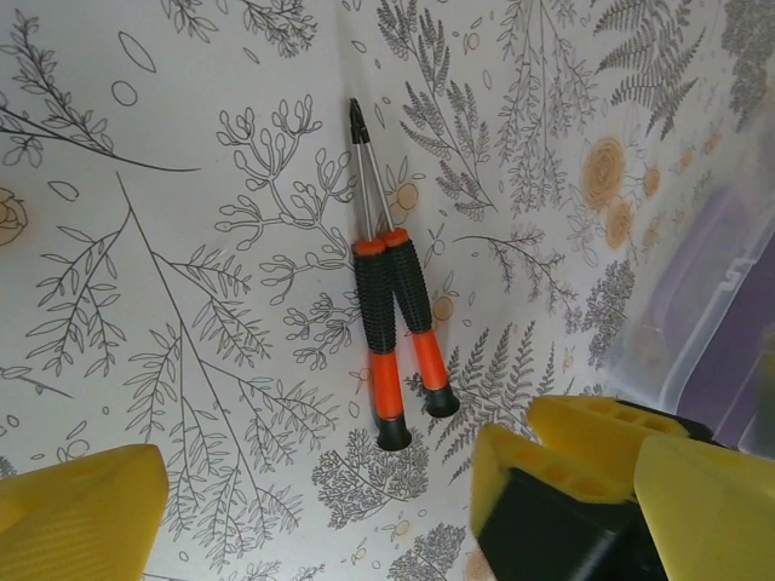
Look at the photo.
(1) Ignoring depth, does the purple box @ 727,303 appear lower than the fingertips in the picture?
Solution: no
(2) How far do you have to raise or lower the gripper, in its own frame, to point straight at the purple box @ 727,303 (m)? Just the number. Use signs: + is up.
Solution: -0.057
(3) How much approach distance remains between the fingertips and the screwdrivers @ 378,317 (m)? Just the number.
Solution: 0.093
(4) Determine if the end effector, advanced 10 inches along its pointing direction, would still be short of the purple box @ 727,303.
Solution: no
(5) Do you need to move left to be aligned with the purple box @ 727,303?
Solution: no
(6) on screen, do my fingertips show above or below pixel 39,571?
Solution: above
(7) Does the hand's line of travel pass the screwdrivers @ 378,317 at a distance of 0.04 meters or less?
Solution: yes
